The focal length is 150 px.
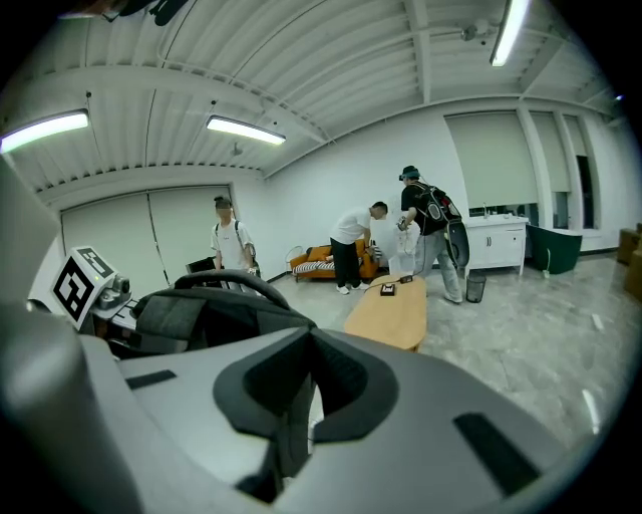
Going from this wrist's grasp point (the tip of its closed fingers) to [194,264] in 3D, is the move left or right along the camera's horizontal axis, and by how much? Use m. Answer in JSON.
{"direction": "left", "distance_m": 1.792}

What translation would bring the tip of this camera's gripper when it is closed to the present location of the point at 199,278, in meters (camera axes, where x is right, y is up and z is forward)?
(-0.133, 0.027, 0.049)

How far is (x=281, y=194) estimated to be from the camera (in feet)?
11.01

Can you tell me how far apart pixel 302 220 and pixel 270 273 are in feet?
4.78

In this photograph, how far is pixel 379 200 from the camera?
2.31 metres

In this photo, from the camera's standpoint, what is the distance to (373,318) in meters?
0.89

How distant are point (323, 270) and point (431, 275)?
68.29 inches

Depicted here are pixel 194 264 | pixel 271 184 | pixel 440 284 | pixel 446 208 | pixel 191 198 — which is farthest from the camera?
pixel 271 184

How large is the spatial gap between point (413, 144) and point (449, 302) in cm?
225.5

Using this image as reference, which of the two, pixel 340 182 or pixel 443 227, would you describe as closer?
pixel 443 227

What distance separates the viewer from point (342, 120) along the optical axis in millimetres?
2018

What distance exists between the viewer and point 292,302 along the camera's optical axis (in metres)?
2.29

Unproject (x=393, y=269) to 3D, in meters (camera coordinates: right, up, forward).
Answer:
(1.134, -0.182, 2.075)

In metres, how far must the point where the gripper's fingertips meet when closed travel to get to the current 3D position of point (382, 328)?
0.85

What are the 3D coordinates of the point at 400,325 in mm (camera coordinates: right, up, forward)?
(479, -388, 753)

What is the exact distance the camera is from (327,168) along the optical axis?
2.61 m

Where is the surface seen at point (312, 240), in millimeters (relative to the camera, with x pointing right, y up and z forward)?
(-79, 361, 3262)

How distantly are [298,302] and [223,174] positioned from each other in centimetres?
285.9

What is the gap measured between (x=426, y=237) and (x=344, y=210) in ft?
5.38

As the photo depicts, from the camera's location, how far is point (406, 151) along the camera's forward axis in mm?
1849

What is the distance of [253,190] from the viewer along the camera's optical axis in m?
3.17

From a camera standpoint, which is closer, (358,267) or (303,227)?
(358,267)

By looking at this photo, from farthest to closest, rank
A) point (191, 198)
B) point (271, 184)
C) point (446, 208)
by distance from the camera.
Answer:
1. point (271, 184)
2. point (191, 198)
3. point (446, 208)

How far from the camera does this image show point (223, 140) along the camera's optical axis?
174.5 centimetres

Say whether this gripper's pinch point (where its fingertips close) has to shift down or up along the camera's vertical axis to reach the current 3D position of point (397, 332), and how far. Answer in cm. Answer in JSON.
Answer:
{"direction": "down", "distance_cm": 35.5}

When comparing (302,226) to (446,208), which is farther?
(302,226)

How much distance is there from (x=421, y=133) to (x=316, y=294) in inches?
118.76
